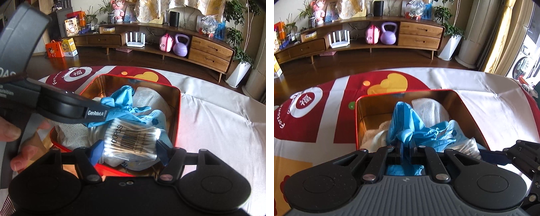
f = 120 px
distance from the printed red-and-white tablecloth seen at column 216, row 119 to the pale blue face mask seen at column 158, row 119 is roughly 6.8 in
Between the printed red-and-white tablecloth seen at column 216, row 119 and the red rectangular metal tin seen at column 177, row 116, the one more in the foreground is the red rectangular metal tin.
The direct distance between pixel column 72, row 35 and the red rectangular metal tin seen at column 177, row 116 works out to 86.1 in.
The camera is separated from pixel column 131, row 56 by 61.5 in.
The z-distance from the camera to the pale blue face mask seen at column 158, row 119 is 7.6 in.
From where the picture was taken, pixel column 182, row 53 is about 47.8 in away.
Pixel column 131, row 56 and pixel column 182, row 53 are 26.5 in apart.
